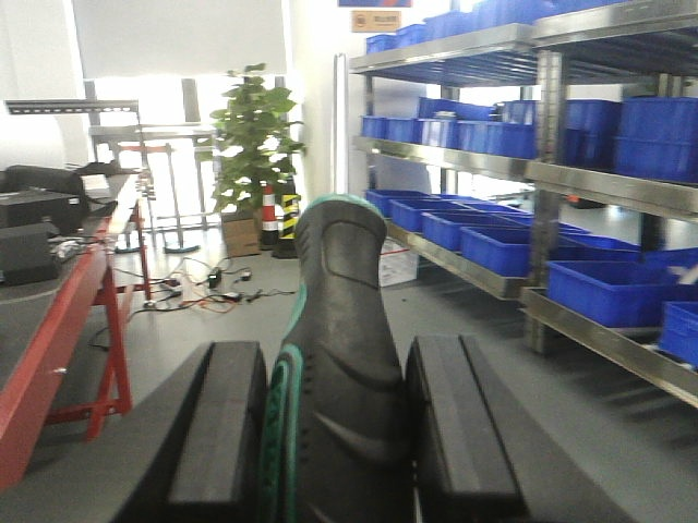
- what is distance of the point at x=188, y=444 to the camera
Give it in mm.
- 81 millimetres
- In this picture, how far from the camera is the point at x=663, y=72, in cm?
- 223.3 centimetres
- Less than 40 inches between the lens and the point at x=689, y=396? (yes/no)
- No
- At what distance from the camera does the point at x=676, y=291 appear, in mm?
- 1946 millimetres
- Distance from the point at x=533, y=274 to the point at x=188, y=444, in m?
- 2.429 metres
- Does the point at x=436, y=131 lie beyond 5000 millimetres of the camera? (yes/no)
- No
